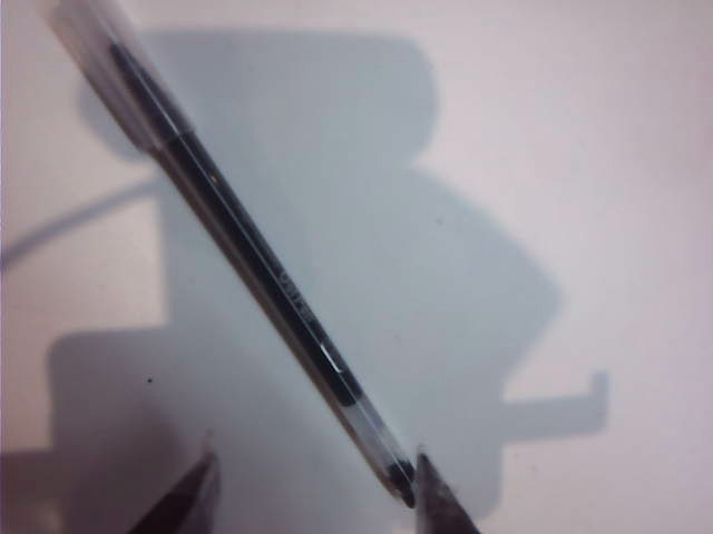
1. how much to move the arm left or right and up or down so it lines up with the pen at column 263, row 263
Roughly 0.017 metres to the left and 0.016 metres up.
2. What distance is the pen at column 263, row 263 from the camera at?
Somewhere near 0.127 metres.
